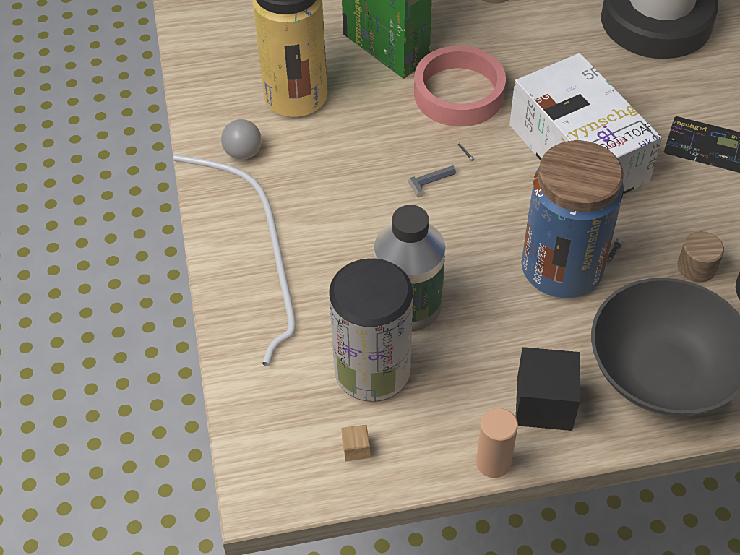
Query: What is the true 3D distance from the jar at pixel (571, 218) to the cube at pixel (355, 442)? Answer in a sentence.
Result: Measured in 3D, the distance from the jar at pixel (571, 218) to the cube at pixel (355, 442) is 25.5 cm.
Query: Distance from point (738, 366) to point (442, 309)? Answer in a sentence.
Result: The actual distance between point (442, 309) and point (738, 366) is close to 25.8 cm.
Query: In this picture, how far from the camera is the jar at pixel (571, 218)? Answer in a sentence.
Result: In this image, the depth of the jar at pixel (571, 218) is roughly 96.7 cm.
Query: Depth-wise, which is further back, the cube at pixel (355, 442) or point (154, 217)? Answer in a sentence.
Result: Given the cube at pixel (355, 442) and point (154, 217), the farther one from the lens is point (154, 217).
Query: For the log: distance between the bottle at pixel (416, 259) and point (732, 356)? Answer in a sentence.
Result: The direct distance between the bottle at pixel (416, 259) and point (732, 356) works out to 28.2 cm.
Query: What depth does the camera see the bottle at pixel (416, 259) at? Answer in a sentence.
Result: The photo places the bottle at pixel (416, 259) at a depth of 97.1 cm.
Query: Range to point (442, 309)? Answer in a sentence.
Result: In this image, the depth of point (442, 309) is roughly 105.7 cm.
